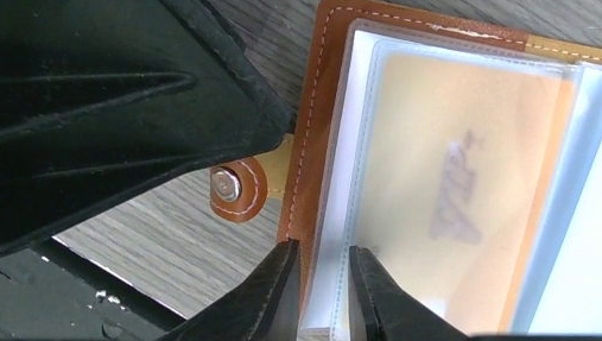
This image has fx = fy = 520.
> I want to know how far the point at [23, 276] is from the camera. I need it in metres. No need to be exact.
Approx. 0.19 m
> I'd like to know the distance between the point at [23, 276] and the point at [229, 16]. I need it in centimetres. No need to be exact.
Approx. 12 cm
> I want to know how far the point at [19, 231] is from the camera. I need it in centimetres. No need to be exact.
Approx. 9 cm
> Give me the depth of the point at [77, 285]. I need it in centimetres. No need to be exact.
Approx. 19 cm
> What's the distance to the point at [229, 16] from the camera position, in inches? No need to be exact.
Approx. 6 in
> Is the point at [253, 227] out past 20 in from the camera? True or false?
False
